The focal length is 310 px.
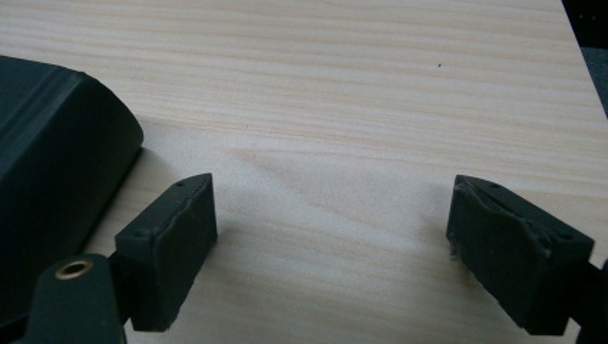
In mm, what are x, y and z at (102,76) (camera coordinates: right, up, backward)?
(-91, 43, -139)

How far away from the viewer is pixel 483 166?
11.5 centimetres

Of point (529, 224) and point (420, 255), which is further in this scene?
point (420, 255)

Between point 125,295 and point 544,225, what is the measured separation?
0.082 meters

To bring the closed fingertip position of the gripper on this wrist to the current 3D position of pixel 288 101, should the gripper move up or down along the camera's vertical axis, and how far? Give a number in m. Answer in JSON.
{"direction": "up", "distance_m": 0.036}

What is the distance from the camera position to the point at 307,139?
12.2 centimetres

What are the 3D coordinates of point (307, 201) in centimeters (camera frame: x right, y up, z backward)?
(0.1, -1.0, -10.9)

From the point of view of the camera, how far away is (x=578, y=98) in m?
0.131

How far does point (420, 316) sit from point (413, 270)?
0.013m

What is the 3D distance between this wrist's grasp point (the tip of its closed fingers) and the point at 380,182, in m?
0.019

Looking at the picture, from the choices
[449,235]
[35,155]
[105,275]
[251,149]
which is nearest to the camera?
[105,275]

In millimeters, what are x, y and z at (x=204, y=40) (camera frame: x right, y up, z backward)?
(-48, 63, -150)

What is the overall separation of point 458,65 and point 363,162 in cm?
7.0

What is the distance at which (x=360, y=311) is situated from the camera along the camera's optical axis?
0.092 metres

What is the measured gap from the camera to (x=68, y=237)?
90mm

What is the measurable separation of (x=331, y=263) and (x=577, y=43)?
6.20 inches

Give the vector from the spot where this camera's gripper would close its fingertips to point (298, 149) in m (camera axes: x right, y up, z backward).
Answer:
(-0.011, 0.015, -0.007)

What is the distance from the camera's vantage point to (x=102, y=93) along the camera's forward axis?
0.091m

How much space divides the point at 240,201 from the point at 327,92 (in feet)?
0.197

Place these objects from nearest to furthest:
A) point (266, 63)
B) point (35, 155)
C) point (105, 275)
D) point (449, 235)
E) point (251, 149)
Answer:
point (105, 275)
point (35, 155)
point (449, 235)
point (251, 149)
point (266, 63)

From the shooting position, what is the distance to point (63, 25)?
6.19 inches

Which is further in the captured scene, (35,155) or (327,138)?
(327,138)

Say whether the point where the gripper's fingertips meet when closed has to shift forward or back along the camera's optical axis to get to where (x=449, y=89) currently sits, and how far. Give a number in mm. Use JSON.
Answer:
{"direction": "forward", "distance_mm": 21}

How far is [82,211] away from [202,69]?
0.078 meters

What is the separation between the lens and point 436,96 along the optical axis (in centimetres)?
13.2

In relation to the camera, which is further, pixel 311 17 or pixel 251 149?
pixel 311 17

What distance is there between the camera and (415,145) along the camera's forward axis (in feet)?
0.393
